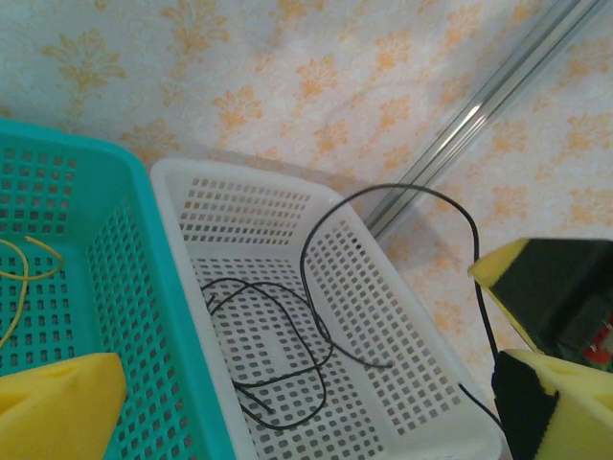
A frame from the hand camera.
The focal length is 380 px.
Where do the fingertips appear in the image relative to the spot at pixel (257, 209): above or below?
The fingertips appear below the spot at pixel (257, 209) in the image.

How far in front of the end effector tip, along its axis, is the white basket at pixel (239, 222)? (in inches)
The white basket at pixel (239, 222): 13.4 inches.

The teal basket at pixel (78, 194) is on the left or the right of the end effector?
For the teal basket at pixel (78, 194), it's left.

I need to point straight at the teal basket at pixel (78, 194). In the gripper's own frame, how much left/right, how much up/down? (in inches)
The in-plane displacement from the gripper axis to the teal basket at pixel (78, 194) amounts to 8.0 inches to the left and 1.7 inches down.

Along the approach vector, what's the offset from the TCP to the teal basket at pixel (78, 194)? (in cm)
It's 24.1 centimetres.

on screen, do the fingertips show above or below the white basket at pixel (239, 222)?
The fingertips appear below the white basket at pixel (239, 222) in the picture.

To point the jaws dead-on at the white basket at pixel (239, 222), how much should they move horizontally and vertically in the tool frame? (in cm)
Shift 8.1 centimetres to the left and 11.7 centimetres down.

